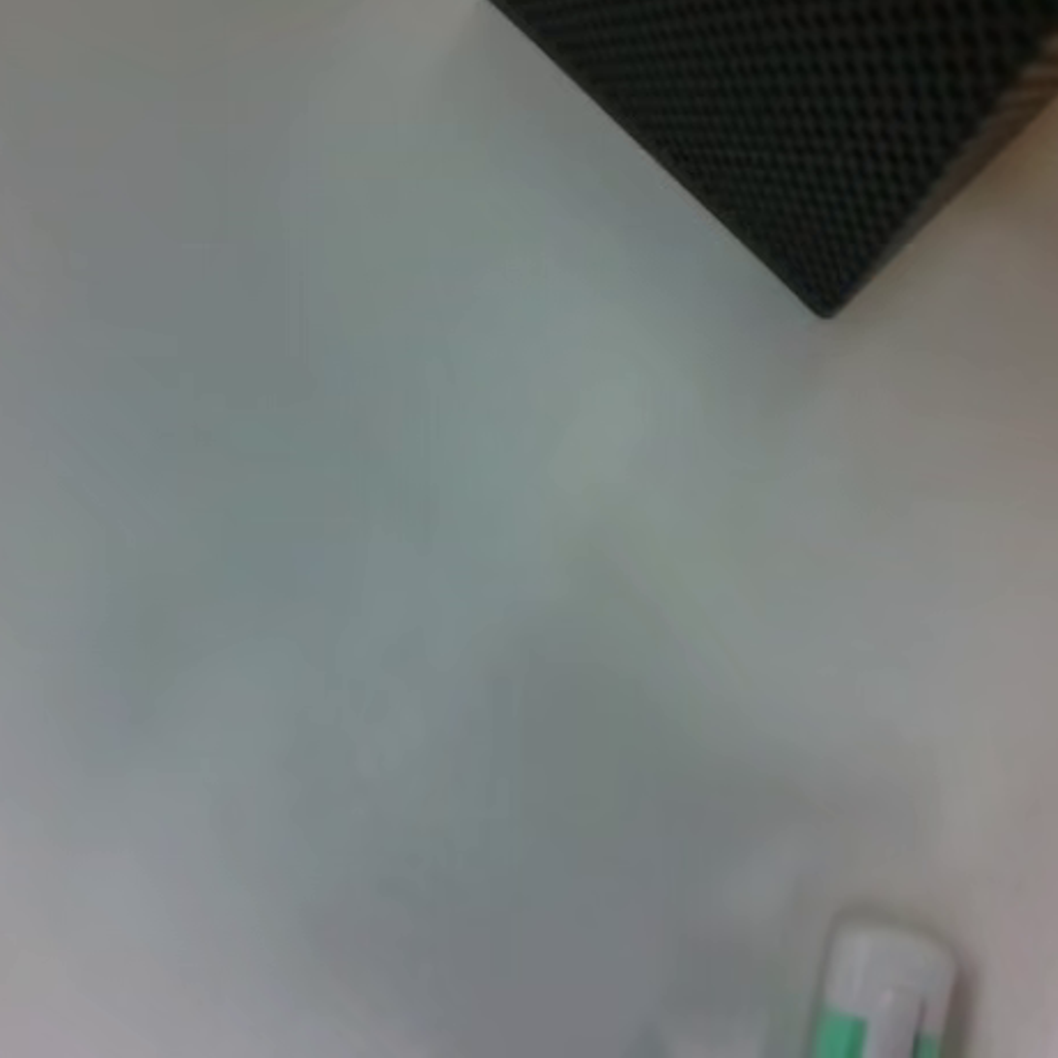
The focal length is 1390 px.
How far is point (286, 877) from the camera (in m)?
0.199
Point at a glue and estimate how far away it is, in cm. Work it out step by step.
Location: (877, 999)
Edge pixels: (823, 983), (954, 1008)
Size in pixels = √((954 - 823)² + (1008 - 983)²) = 133 px
Physical size ≈ 1.8 cm
Depth = focal length × physical size / size in pixels = 1390 × 1.8 / 133 = 18.8 cm
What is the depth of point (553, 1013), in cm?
19.5
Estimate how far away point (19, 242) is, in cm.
21.0
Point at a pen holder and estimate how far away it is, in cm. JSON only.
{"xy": [771, 95], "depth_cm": 15.5}
